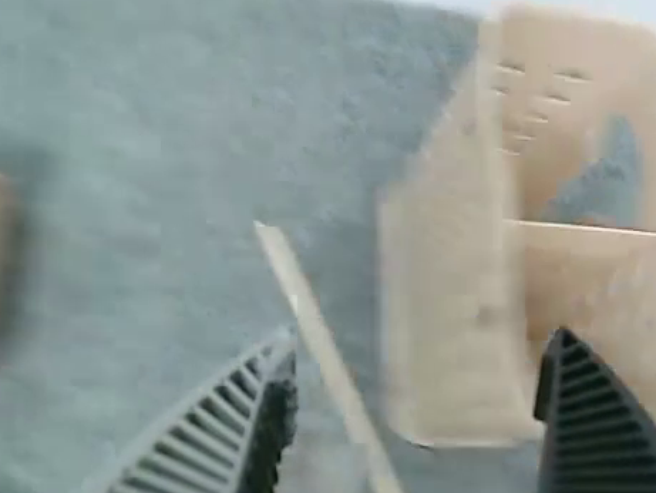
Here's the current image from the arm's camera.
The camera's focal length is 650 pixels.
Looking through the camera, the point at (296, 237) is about 13 inches away.
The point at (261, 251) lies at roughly 13 inches from the camera.
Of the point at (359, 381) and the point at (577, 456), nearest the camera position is the point at (577, 456).
